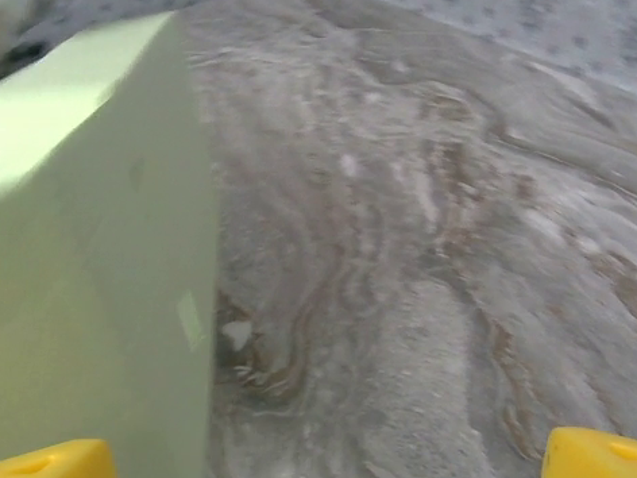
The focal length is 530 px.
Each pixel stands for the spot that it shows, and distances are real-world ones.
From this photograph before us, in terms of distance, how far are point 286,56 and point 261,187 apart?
0.776 feet

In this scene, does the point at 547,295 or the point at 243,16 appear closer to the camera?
the point at 547,295

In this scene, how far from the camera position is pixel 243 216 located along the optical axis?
39.4 cm

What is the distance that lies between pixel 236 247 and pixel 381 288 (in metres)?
0.106

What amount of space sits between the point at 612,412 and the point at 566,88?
0.340 meters

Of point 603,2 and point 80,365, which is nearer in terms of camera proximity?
point 80,365

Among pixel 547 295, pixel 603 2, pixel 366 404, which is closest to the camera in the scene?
pixel 366 404

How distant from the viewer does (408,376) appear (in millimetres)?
285

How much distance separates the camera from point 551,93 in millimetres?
491

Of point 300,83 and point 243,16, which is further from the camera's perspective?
point 243,16

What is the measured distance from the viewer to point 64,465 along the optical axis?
3.09 inches

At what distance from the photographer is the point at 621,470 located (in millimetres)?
71

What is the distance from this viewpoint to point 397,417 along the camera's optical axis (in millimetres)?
267

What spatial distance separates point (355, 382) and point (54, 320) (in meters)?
0.205

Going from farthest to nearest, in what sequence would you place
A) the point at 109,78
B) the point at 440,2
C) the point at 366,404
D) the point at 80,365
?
the point at 440,2
the point at 366,404
the point at 109,78
the point at 80,365

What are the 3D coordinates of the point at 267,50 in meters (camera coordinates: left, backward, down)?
(0.058, -0.607, -0.214)

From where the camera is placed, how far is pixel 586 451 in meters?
0.078

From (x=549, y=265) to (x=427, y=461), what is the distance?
15.8cm

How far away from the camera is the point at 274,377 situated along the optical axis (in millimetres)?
291

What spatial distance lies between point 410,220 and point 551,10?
324 millimetres

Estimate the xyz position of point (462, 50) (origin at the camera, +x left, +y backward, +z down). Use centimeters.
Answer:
(-15.4, -57.1, -20.2)

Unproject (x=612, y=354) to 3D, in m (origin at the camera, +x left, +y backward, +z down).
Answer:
(-0.162, -0.285, 0.064)

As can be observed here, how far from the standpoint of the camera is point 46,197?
0.098m
